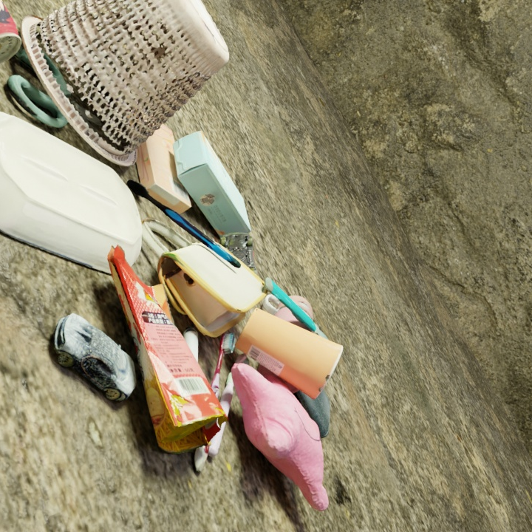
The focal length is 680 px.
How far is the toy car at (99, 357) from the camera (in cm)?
64.3
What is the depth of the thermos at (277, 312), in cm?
100.7
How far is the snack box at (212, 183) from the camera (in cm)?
103.3
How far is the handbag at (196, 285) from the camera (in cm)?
88.3
